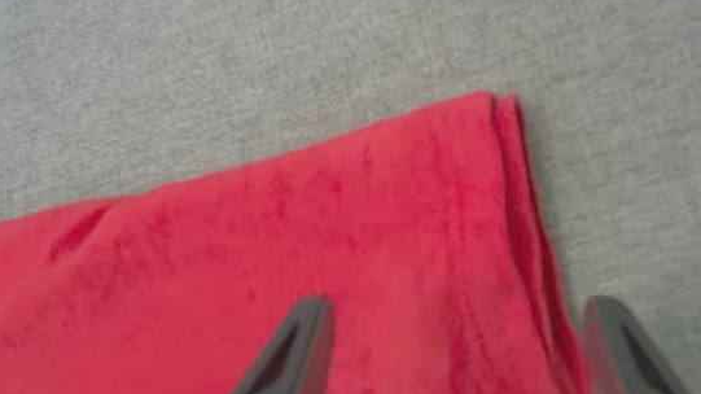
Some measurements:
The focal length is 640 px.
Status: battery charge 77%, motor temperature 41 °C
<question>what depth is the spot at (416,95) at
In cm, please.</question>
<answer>17</answer>
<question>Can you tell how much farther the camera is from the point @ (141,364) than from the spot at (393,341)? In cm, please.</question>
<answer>3</answer>
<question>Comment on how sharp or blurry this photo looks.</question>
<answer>The photo is rather soft and slightly blurry, with little fine detail.</answer>
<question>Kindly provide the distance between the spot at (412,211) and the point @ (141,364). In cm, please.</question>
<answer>9</answer>
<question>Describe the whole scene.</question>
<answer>A piece of bright red fabric, folded over along its right side, lies on a grey textured surface. Two dark grey gripper fingertips show at the bottom edge of the view.</answer>
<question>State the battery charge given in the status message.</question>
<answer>The battery charge is 77%.</answer>
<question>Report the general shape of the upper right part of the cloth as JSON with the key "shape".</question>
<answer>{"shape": "a corner with two fairly straight edges"}</answer>
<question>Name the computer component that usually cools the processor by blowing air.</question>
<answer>A fan</answer>
